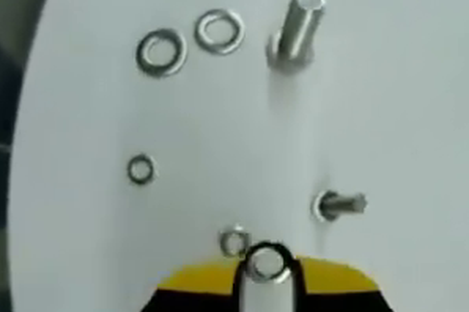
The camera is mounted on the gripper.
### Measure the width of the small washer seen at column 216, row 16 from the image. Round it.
approx. 3 centimeters

